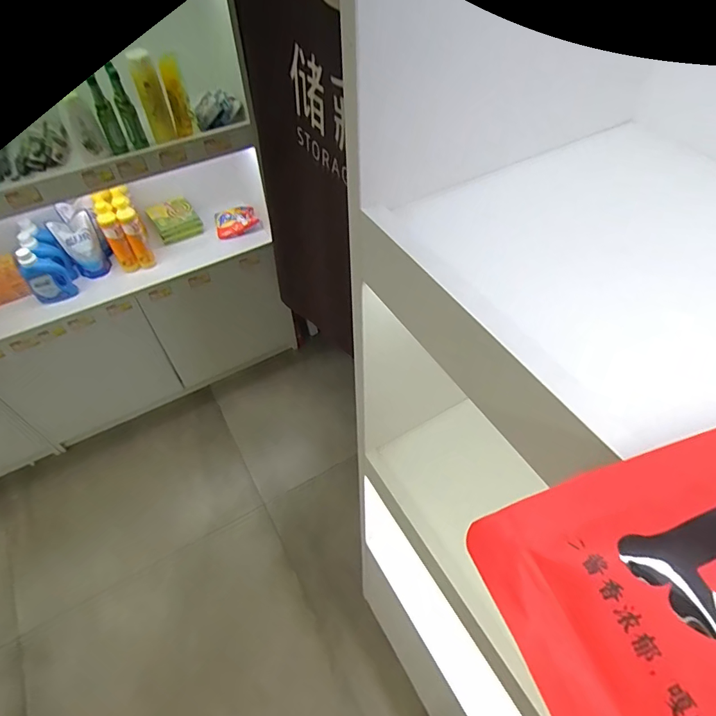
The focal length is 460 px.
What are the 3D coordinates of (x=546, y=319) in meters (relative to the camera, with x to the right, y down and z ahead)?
(0.177, -0.036, 0.435)

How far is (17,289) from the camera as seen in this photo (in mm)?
1393

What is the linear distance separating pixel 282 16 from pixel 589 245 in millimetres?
859

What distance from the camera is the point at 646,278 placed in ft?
1.42

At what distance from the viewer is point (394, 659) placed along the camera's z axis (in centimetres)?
127.5

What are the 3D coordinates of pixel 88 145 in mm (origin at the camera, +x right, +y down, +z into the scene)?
(-585, -461, 1005)

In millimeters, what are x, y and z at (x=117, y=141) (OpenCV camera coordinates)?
(-536, -482, 1031)

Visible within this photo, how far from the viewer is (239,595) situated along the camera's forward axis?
1470 mm

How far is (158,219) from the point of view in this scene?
1.36 metres

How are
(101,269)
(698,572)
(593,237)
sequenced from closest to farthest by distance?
(698,572), (593,237), (101,269)

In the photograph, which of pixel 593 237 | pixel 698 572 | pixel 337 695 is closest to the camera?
pixel 698 572

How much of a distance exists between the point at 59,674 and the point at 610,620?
175.3 centimetres

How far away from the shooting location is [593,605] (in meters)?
0.17

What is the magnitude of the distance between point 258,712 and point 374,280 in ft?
4.70

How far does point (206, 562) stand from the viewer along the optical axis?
153.1 centimetres

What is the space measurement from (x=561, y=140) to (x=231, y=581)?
1527 mm

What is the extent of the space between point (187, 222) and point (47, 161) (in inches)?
17.91

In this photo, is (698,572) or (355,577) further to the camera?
(355,577)

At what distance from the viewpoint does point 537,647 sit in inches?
6.68

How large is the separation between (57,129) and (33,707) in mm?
1571

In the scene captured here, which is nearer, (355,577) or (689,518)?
(689,518)

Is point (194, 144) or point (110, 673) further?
point (110, 673)

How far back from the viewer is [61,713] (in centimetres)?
133.6
